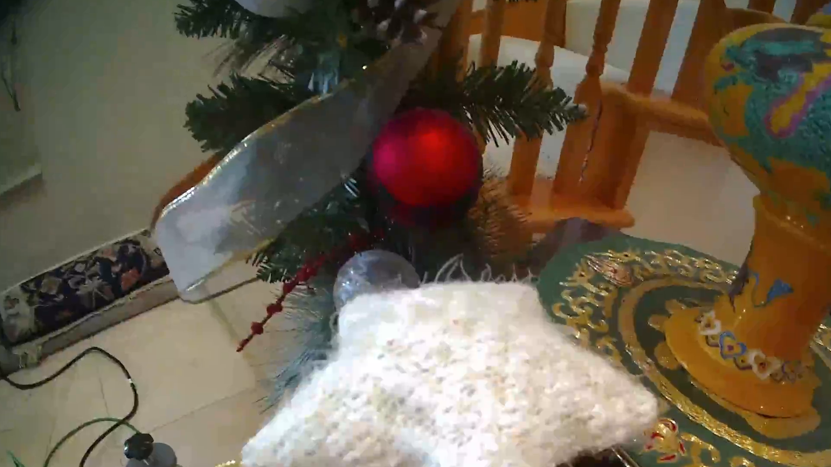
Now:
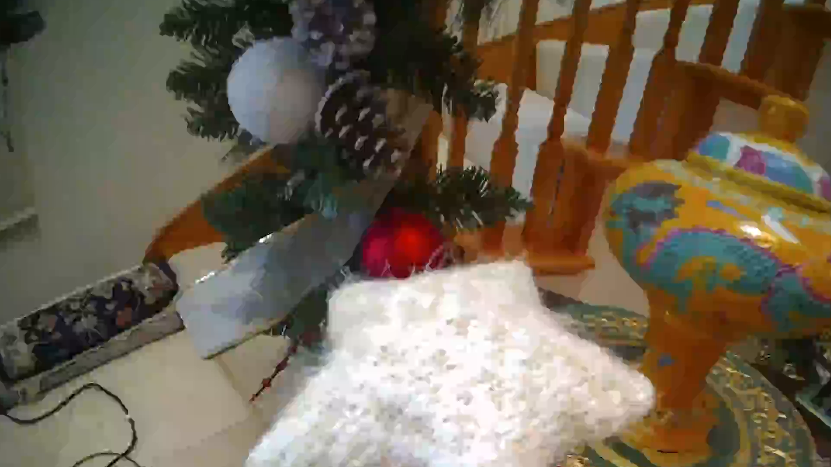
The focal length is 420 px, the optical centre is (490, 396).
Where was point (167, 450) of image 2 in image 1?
[167, 416]
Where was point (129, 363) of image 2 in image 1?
[133, 327]
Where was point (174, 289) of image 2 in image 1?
hidden
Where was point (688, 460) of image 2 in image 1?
[795, 428]
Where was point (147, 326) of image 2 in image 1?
[153, 289]
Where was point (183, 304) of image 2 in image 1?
[159, 230]
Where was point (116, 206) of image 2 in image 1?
[123, 165]
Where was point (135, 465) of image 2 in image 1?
[134, 431]
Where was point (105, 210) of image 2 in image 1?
[111, 169]
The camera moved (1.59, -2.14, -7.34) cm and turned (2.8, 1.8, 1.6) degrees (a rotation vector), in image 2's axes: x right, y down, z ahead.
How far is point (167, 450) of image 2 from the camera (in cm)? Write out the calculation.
In image 1: (167, 416)
Lens distortion: too large to triangulate
Estimated depth ≈ 99.5 cm
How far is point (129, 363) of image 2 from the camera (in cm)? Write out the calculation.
In image 1: (133, 327)
Lens distortion: too large to triangulate
Estimated depth ≈ 119.1 cm
